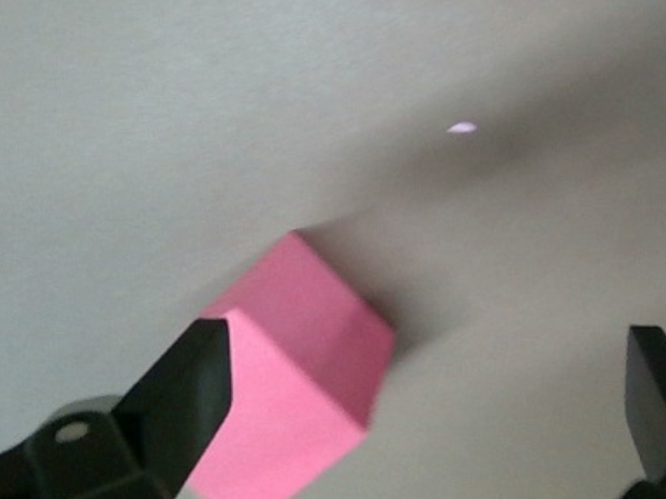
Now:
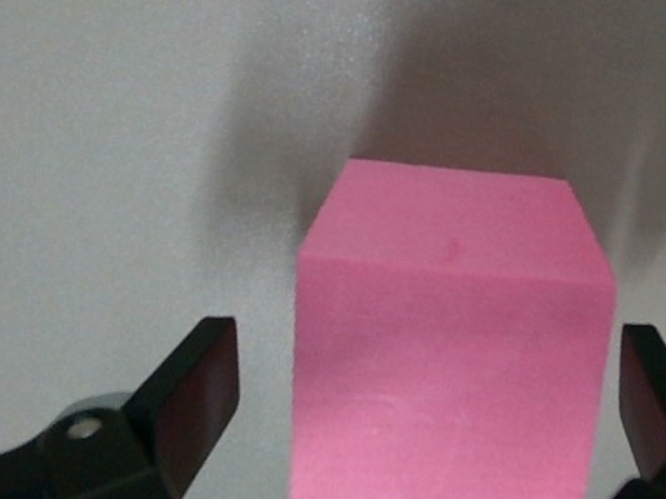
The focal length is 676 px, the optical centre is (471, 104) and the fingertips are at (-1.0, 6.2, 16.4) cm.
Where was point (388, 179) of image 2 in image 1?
[301, 268]
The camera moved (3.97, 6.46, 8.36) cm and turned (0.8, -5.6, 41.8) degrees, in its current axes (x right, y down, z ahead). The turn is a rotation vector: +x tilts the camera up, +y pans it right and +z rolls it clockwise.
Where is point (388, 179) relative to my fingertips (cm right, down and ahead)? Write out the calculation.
In image 1: (301, 268)
Lens distortion: small
Without the rotation = (301, 268) rotated by (-0.8, 5.6, -41.8) degrees = (517, 324)
Parallax in y = 324 - 179 = 145 px
Pixels from centre = 324 - 104 = 220 px
Depth = (focal length · move down - pixels from centre · move ahead) / parallax = (676 · 6.46 - 220 · 8.36) / 145 = (4366.96 - 1839.2) / 145 = 2527.76 / 145 = 17.4 cm
Right of the camera = (x - centre x) · depth / focal length = (388 - 471) · 17.4 / 676 = -2.1 cm
Down from the camera = (y - centre y) · depth / focal length = (179 - 104) · 17.4 / 676 = 1.9 cm
Offset = (right, down, depth) - fingertips = (-2.1, 1.9, 17.4) - (-1.0, 6.2, 16.4) = (-1.1, -4.3, 1.0) cm
Between the fingers? no
